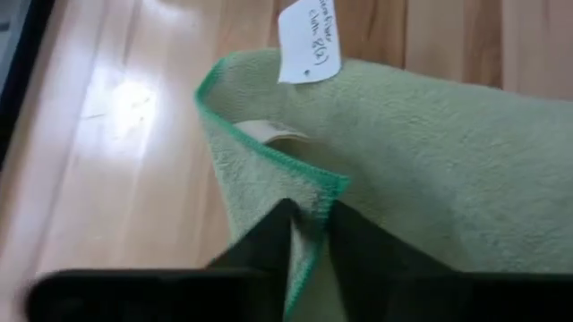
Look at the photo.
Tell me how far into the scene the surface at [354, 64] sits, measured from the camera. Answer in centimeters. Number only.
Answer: 15.1
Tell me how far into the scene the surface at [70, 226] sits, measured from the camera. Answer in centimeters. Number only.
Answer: 23.1
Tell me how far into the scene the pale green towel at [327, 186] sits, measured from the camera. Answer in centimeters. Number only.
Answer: 11.0
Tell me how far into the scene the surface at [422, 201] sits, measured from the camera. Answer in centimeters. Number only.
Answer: 12.8
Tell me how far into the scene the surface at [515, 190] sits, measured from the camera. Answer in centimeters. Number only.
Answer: 11.7
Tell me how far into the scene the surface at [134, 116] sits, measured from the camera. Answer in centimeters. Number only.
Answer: 23.1
